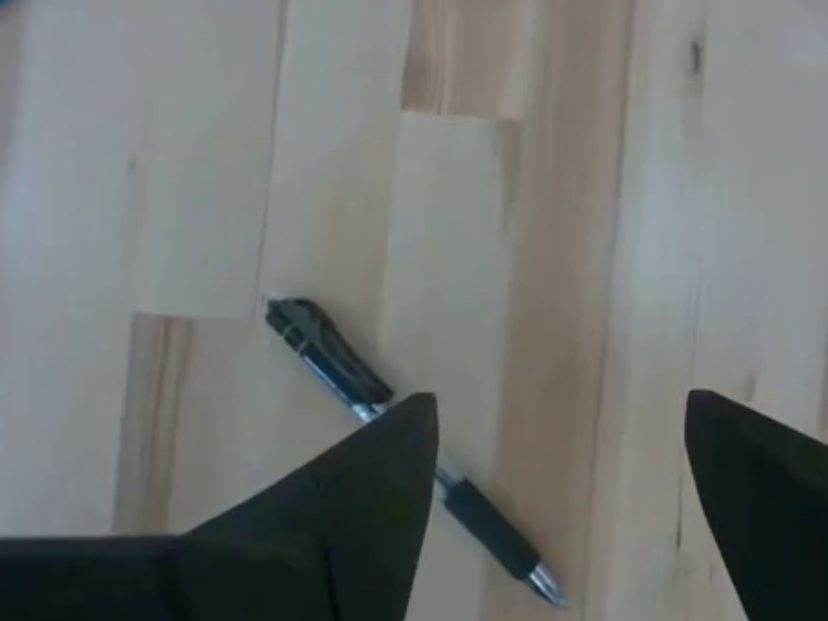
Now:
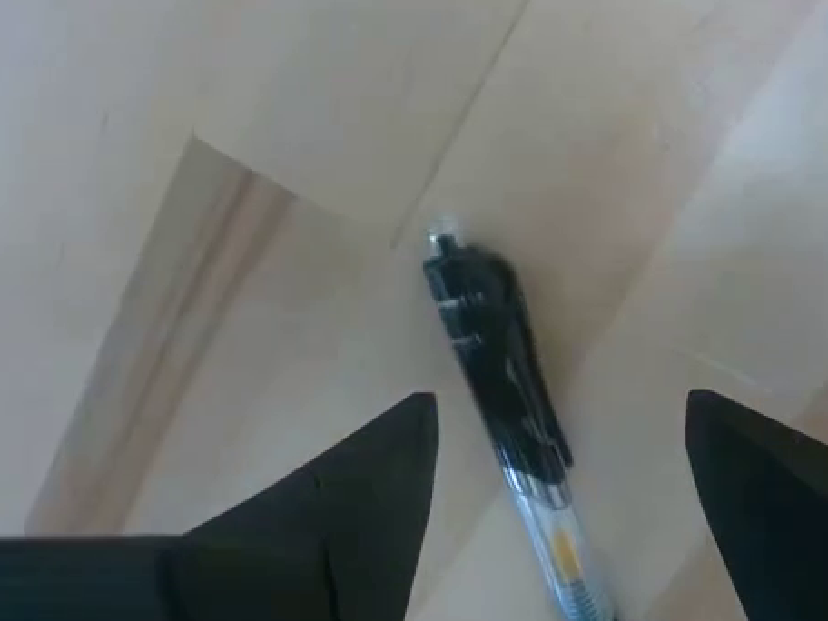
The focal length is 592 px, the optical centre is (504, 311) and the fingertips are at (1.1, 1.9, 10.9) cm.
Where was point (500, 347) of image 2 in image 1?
[324, 343]
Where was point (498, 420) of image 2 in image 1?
[340, 381]
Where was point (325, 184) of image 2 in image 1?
[207, 306]
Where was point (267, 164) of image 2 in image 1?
[175, 308]
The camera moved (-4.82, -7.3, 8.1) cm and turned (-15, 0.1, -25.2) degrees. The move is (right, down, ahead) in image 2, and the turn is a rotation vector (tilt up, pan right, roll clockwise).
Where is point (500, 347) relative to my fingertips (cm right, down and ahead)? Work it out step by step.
Match in image 1: (324, 343)
Lens distortion: small
With the camera's turn undone = (324, 343) rotated by (15, -0.1, 25.2) degrees = (354, 107)
Parallax in y = 107 - 347 = -240 px
Pixels from centre = 107 - 311 = -204 px
Depth = (focal length * move down - pixels from centre * move ahead) / parallax = (592 * (-7.3) - (-204) * 8.1) / (-240) = (-4321.6 - (-1652.4)) / (-240) = -2669.2 / (-240) = 11.1 cm
Right of the camera = (x - centre x) * depth / focal length = (500 - 504) * 11.1 / 592 = -0.1 cm
Down from the camera = (y - centre y) * depth / focal length = (347 - 311) * 11.1 / 592 = 0.7 cm
Offset = (right, down, depth) - fingertips = (-0.1, 0.7, 11.1) - (1.1, 1.9, 10.9) = (-1.2, -1.2, 0.2) cm
Is that point where the fingertips would close? maybe
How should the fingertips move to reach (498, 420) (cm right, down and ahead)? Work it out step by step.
Match in image 1: (340, 381)
Lens distortion: small
With the camera's turn undone = (340, 381) rotated by (15, -0.1, 25.2) degrees = (355, 151)
Parallax in y = 151 - 420 = -269 px
Pixels from centre = 151 - 311 = -160 px
Depth = (focal length * move down - pixels from centre * move ahead) / parallax = (592 * (-7.3) - (-160) * 8.1) / (-269) = (-4321.6 - (-1296)) / (-269) = -3025.6 / (-269) = 11.2 cm
Right of the camera = (x - centre x) * depth / focal length = (498 - 504) * 11.2 / 592 = -0.1 cm
Down from the camera = (y - centre y) * depth / focal length = (420 - 311) * 11.2 / 592 = 2.1 cm
Offset = (right, down, depth) - fingertips = (-0.1, 2.1, 11.2) - (1.1, 1.9, 10.9) = (-1.2, 0.2, 0.3) cm
Is that point where the fingertips would close? yes
